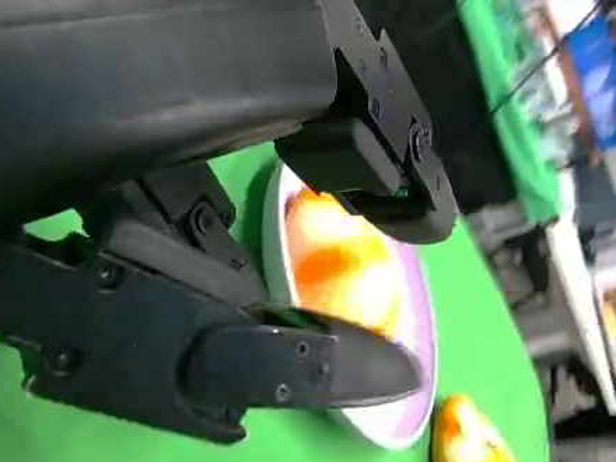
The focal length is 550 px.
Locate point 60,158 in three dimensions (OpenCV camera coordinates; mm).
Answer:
(-26, -8, 61)

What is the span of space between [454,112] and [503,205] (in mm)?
219

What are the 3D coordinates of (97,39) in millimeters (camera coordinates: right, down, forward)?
(-23, -21, 62)

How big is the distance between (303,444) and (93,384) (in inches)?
8.06

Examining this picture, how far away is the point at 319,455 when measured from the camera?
0.912 ft

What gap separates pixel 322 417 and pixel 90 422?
141mm

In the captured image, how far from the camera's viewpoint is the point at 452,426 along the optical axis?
39.1 centimetres

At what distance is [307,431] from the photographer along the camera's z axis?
0.276 meters

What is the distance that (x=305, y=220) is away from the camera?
0.299 meters

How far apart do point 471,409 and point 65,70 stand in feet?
1.344

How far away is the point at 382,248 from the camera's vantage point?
0.310 meters

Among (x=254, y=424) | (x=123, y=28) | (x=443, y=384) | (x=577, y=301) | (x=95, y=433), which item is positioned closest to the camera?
(x=123, y=28)

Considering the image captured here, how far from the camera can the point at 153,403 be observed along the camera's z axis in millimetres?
89

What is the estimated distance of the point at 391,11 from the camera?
88.8 cm

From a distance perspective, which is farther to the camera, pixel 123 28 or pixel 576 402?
pixel 576 402

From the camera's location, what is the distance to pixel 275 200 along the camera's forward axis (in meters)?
0.274

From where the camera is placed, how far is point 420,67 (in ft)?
3.051

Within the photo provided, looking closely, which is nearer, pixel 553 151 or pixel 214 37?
pixel 214 37

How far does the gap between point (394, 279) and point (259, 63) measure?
240mm

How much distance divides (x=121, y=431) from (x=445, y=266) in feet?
1.439

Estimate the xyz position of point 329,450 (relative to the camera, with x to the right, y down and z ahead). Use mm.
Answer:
(11, 117, 287)

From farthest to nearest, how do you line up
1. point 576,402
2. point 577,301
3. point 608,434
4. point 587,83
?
point 576,402, point 608,434, point 577,301, point 587,83

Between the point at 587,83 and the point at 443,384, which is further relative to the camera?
the point at 587,83
